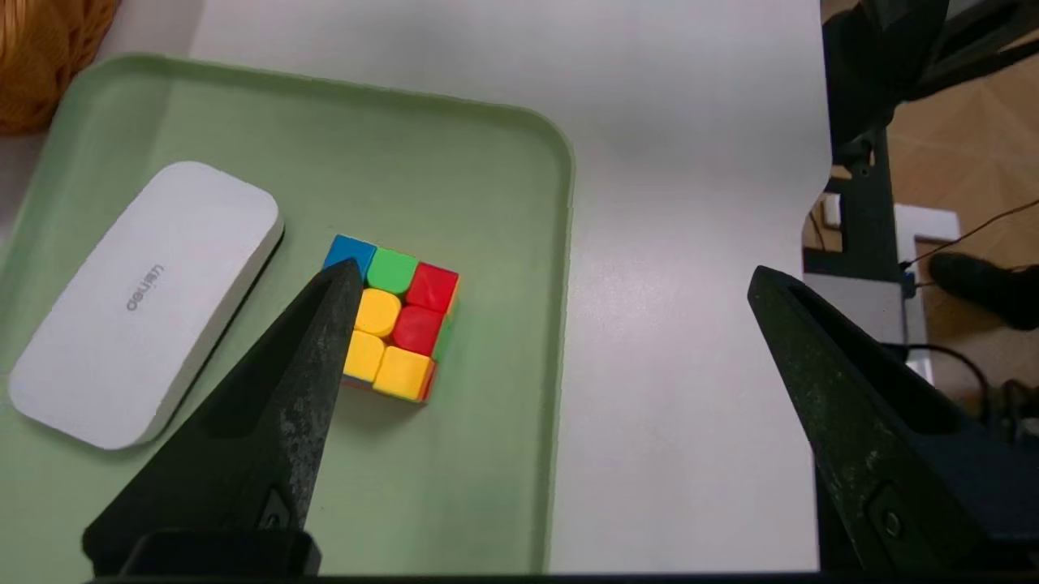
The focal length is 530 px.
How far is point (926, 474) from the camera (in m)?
0.070
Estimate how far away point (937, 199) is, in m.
1.247
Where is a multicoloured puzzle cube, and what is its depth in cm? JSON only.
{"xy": [398, 320], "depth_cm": 21.2}
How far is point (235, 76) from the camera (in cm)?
28.6
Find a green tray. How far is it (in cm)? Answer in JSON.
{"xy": [455, 147], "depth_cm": 29.6}
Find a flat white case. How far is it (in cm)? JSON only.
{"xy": [147, 301], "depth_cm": 22.5}
